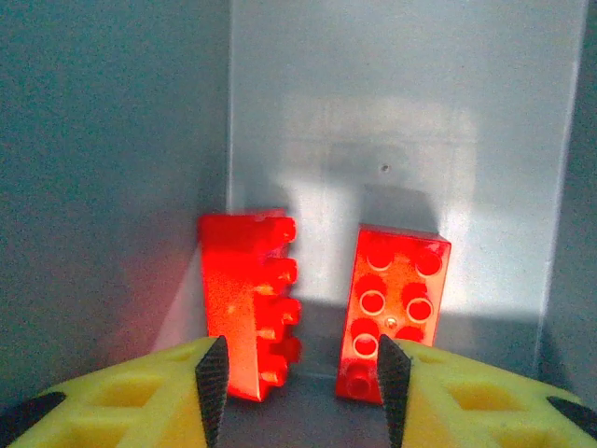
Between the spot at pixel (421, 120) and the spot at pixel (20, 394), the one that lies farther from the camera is the spot at pixel (421, 120).
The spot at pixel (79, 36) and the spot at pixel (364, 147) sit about 10 cm from each other.
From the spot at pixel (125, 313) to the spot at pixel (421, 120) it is 12 cm.
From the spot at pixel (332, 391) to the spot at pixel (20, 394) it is 11 cm.
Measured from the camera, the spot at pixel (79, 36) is 7 cm away.
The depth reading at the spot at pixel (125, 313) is 9 cm.
